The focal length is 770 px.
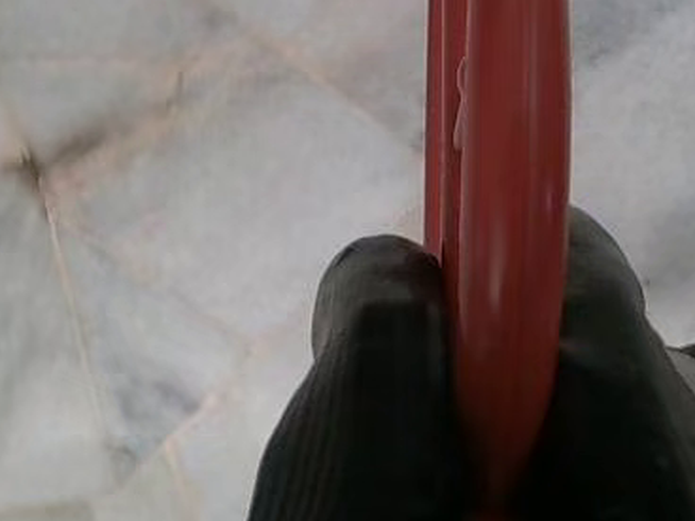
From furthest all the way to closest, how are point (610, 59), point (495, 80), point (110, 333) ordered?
point (110, 333)
point (610, 59)
point (495, 80)

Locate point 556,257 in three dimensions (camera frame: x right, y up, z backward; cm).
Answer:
(1.7, 0.0, -6.1)

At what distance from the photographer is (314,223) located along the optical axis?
0.680 metres

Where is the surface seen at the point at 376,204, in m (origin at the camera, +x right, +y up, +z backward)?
(0.026, 0.049, -0.667)

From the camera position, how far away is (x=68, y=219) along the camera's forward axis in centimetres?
72.0

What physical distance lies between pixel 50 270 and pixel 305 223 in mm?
242

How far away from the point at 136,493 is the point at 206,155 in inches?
12.84

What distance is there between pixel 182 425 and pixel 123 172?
0.236 meters

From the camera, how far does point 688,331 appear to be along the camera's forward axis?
25.32 inches

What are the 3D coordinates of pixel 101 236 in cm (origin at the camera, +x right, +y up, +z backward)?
(-22.0, 2.3, -71.7)

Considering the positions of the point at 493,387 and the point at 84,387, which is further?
the point at 84,387

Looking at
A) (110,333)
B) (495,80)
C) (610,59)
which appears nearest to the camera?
(495,80)

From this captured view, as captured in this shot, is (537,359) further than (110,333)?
No

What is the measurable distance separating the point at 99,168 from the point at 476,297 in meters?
0.691

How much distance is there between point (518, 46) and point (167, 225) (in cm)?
66.9

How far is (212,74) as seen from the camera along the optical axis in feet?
2.211

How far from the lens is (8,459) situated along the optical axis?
30.50 inches

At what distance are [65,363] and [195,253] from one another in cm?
16.5

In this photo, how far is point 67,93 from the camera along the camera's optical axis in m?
0.702

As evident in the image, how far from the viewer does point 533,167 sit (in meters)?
0.059

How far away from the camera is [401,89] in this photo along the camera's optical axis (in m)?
0.647

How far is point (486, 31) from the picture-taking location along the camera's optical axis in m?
0.060
